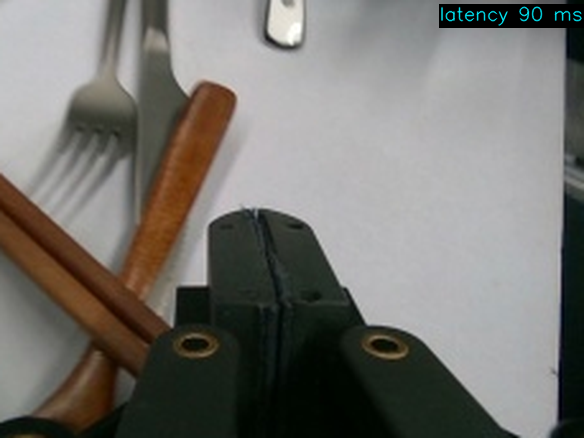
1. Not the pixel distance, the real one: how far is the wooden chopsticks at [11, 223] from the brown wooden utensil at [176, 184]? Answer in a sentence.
The brown wooden utensil at [176, 184] lies at a distance from the wooden chopsticks at [11, 223] of about 1.9 inches.
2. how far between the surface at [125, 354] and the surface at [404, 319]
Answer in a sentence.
distance from the surface at [125, 354] to the surface at [404, 319] is roughly 3.8 inches
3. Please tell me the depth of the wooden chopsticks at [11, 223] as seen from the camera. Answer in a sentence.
The distance from the camera to the wooden chopsticks at [11, 223] is 5.6 inches.
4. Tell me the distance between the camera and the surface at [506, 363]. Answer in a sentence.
The camera is separated from the surface at [506, 363] by 7.3 inches.
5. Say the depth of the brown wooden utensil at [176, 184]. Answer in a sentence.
The brown wooden utensil at [176, 184] is at a depth of 6.5 inches.
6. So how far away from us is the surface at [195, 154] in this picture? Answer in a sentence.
The camera is separated from the surface at [195, 154] by 6.8 inches.
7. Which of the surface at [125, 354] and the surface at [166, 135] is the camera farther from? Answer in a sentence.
Checking the surface at [125, 354] against the surface at [166, 135], the farther from the camera turns out to be the surface at [166, 135].
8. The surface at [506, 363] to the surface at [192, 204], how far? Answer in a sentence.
The distance from the surface at [506, 363] to the surface at [192, 204] is 4.3 inches.
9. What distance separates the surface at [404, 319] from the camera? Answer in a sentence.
By my estimate, the surface at [404, 319] is 7.2 inches from the camera.
